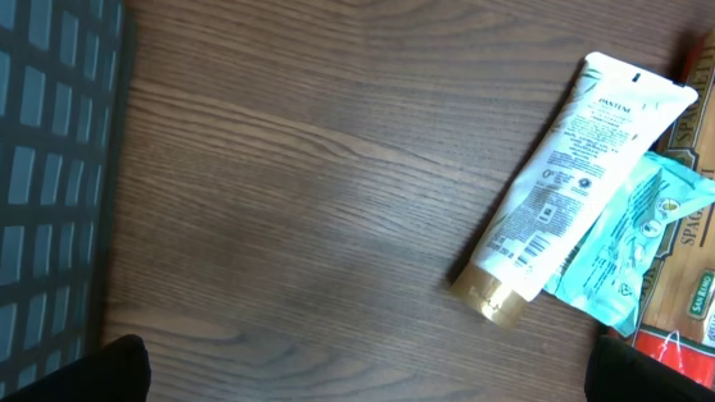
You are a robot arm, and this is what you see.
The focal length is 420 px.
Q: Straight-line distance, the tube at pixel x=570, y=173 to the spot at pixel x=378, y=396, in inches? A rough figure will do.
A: The tube at pixel x=570, y=173 and the spot at pixel x=378, y=396 are 8 in apart.
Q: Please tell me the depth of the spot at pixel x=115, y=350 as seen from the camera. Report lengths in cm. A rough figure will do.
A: From the lens, the spot at pixel x=115, y=350 is about 8 cm away.
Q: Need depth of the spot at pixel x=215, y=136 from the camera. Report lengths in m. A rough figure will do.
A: The spot at pixel x=215, y=136 lies at roughly 0.31 m from the camera.
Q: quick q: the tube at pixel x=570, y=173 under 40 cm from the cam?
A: Yes
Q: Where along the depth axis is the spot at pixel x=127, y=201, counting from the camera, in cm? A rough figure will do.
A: In this image, the depth of the spot at pixel x=127, y=201 is roughly 31 cm.
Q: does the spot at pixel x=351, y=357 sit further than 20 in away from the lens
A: No
